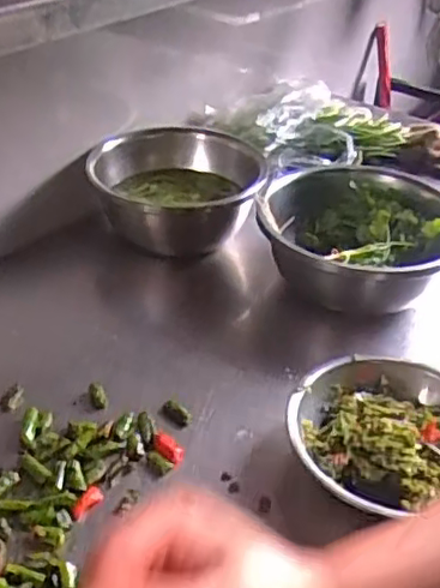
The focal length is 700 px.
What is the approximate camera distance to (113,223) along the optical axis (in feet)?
3.08

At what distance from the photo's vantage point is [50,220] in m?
0.90

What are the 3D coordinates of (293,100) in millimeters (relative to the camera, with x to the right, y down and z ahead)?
(119, -317, 1144)

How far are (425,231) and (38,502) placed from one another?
1.829ft

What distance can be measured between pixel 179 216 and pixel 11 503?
378 millimetres

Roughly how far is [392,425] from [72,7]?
43.6 cm

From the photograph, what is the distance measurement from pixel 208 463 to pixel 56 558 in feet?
0.52

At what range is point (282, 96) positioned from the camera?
113.4 centimetres

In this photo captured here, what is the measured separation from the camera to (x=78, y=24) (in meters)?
0.46

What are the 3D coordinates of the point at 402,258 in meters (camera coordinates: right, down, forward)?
(0.221, -0.043, 0.864)

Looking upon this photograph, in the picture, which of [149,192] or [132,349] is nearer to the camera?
[132,349]

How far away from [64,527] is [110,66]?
3.087 ft

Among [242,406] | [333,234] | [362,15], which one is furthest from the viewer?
[362,15]

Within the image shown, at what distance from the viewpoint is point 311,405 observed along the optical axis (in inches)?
26.94

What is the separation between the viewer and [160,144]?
99.4 centimetres

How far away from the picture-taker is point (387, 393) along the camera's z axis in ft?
2.30

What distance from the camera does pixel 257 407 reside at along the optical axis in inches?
27.85

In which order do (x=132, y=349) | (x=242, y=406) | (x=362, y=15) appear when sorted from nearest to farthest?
(x=242, y=406) < (x=132, y=349) < (x=362, y=15)

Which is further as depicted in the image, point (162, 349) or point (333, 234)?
point (333, 234)

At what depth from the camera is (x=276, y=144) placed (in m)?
1.09

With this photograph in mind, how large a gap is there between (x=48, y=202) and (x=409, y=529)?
687mm

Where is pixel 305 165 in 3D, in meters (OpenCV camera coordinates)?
(0.134, -0.204, 1.111)

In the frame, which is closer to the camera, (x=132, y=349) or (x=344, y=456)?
(x=344, y=456)
